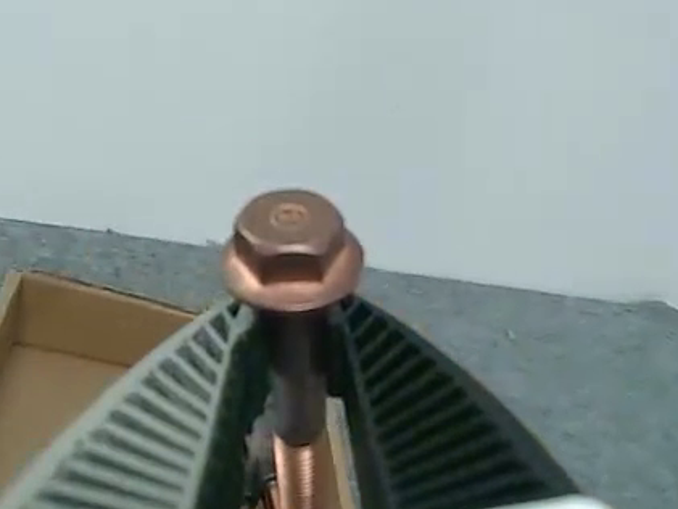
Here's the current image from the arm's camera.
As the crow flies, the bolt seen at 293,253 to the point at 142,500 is 4.0 cm.
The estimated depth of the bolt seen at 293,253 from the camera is 10.9 cm.
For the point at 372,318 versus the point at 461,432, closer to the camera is the point at 461,432.
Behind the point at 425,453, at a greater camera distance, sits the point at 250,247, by 2.1 cm.
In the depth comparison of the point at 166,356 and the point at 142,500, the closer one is the point at 142,500.
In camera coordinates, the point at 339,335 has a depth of 11.7 cm.
